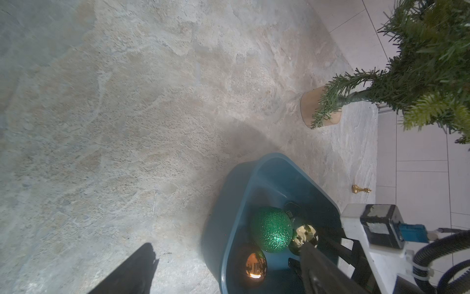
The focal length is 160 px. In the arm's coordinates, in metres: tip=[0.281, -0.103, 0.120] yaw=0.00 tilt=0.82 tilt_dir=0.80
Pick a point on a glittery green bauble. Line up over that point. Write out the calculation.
Glittery green bauble: pixel (271, 231)
Where the gripper would land: (170, 209)
Offset right in the picture ≈ 0.113 m
Offset up in the picture ≈ -0.032 m
Picture right, in the arm's axes = (cos(yaw), sin(yaw)) = (cos(0.00), sin(0.00)) = (1.000, 0.000)
Picture up, in the arm's axes = (-sin(yaw), cos(yaw)) = (0.000, 1.000)
Move = offset right · picture right + offset up · picture up = 0.113 · (1.000, 0.000) + (-0.032) · (0.000, 1.000) = (0.113, -0.032) m
New position = tip + move = (0.281, -0.103) + (0.113, -0.032) = (0.394, -0.135) m
Distance to move = √(0.113² + (-0.032)²) = 0.117 m
Lined up before moving (within 0.02 m)? 0.117 ≥ 0.02, so no
